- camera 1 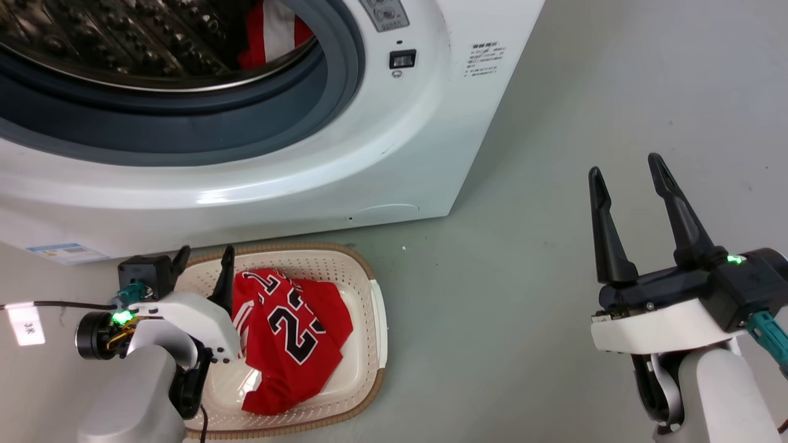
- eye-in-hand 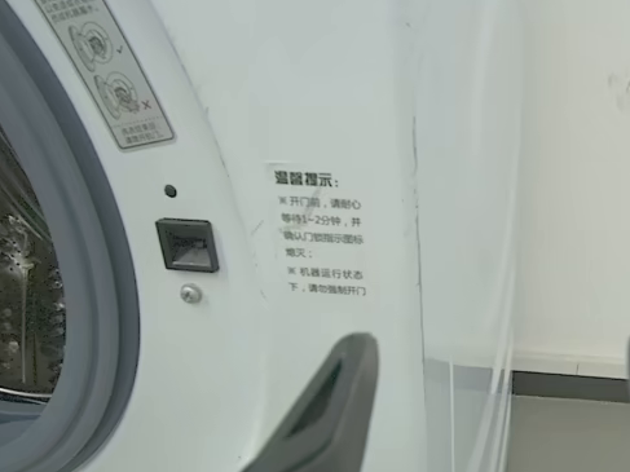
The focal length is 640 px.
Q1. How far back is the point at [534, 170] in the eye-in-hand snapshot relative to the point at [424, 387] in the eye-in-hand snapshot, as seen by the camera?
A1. The gap is 21.9in.

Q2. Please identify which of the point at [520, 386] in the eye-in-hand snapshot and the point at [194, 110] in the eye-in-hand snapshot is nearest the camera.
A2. Looks like the point at [194, 110] in the eye-in-hand snapshot.

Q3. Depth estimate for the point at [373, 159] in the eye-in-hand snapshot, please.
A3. I'd say 8.8in.

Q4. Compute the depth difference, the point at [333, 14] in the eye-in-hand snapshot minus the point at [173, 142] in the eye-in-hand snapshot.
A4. Close to -2.5in.

